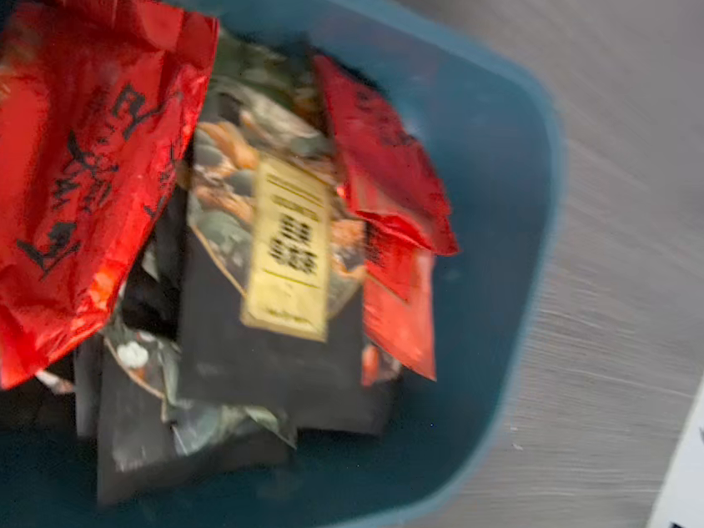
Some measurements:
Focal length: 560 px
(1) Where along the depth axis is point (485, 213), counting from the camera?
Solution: 26.4 cm
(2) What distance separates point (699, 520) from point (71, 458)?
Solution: 69.6 cm
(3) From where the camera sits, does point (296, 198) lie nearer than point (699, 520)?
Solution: Yes
